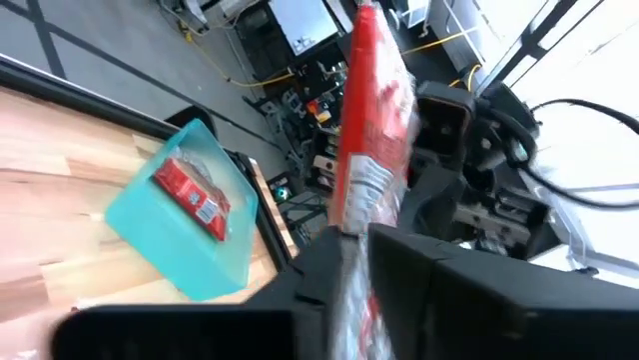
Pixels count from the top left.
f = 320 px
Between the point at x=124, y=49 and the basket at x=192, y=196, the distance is 240.1 cm.
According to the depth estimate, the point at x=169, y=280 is 40.5 cm from the camera.
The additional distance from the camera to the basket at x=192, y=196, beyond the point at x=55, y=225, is 16.2 cm.
